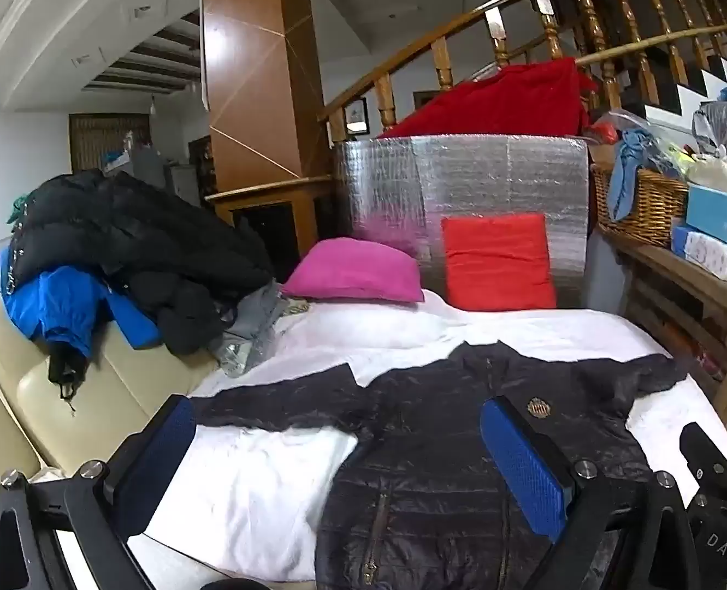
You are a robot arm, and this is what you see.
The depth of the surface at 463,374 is 67 centimetres.
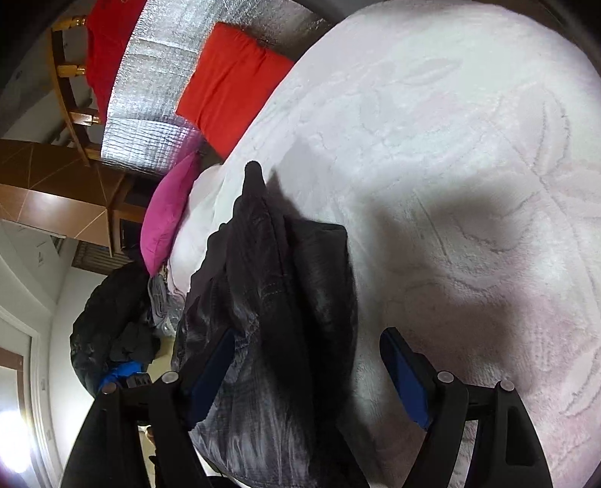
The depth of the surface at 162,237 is 67 centimetres.
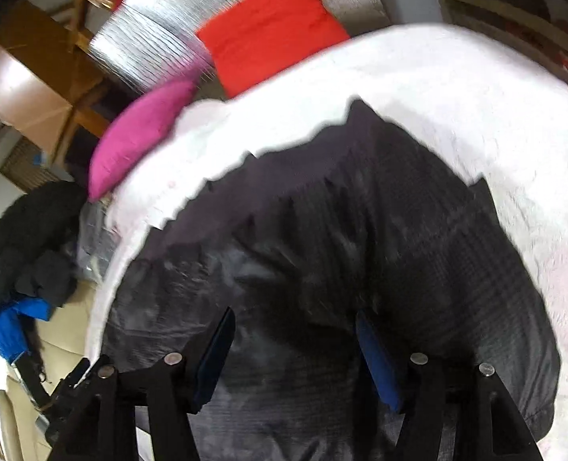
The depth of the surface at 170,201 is 50 centimetres.
